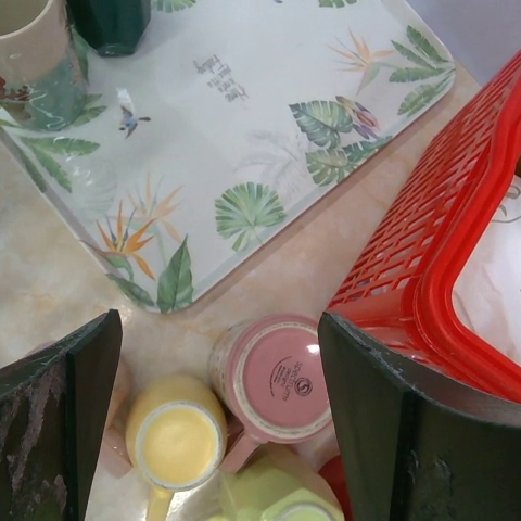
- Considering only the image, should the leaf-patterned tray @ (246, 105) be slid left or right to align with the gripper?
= left
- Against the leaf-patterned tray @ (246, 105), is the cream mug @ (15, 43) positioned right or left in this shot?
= left
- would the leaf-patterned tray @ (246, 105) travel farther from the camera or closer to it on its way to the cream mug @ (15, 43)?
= closer
